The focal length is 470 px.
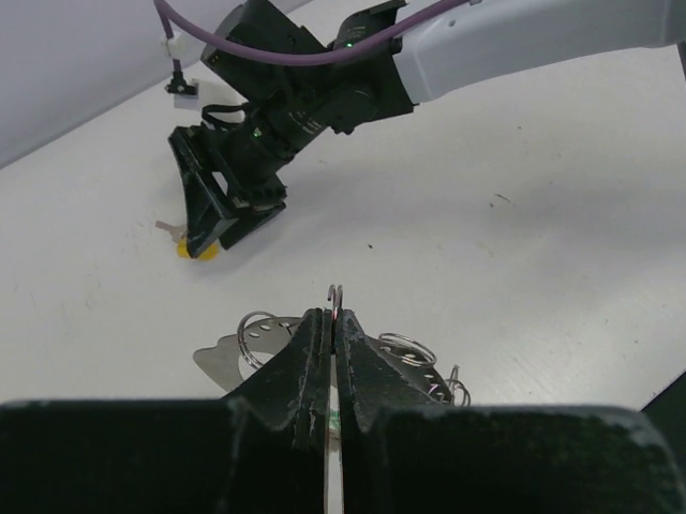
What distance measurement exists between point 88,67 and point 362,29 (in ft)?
1.580

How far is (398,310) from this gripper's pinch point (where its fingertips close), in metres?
0.321

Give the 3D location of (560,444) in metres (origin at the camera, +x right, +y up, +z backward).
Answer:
(0.015, -0.013, -0.032)

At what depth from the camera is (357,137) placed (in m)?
0.581

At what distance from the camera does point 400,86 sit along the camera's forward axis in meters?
0.343

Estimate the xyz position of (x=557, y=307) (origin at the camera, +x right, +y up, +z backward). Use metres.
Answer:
(0.203, -0.048, -0.440)

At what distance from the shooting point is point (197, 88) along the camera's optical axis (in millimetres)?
456

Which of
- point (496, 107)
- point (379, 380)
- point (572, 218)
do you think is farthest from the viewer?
point (496, 107)

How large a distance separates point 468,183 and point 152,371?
39.2cm

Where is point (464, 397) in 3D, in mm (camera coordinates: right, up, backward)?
(108, -125, -413)

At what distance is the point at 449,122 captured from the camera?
0.569 meters

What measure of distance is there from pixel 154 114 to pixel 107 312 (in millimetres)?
305

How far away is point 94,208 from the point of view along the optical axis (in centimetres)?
59.1

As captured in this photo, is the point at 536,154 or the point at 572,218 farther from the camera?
the point at 536,154

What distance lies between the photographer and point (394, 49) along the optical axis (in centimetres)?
32.6

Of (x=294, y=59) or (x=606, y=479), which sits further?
(x=294, y=59)

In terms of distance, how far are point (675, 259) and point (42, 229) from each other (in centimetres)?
71.9

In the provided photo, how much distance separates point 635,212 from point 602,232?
0.042 m

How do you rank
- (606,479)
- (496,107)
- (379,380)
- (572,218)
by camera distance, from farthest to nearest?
(496,107), (572,218), (379,380), (606,479)

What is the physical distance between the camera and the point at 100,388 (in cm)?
46.9

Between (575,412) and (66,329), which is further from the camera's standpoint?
(66,329)

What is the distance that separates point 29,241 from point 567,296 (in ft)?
2.064

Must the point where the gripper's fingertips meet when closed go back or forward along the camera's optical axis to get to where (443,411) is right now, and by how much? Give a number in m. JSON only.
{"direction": "back", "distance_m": 0.116}

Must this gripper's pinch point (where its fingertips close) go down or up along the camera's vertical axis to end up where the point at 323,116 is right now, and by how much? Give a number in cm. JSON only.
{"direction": "up", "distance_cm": 13.2}

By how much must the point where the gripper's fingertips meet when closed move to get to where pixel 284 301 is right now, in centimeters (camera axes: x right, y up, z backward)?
(-5.9, -2.7, -33.7)

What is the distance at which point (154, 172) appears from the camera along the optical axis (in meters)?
0.605

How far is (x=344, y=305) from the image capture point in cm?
47.4
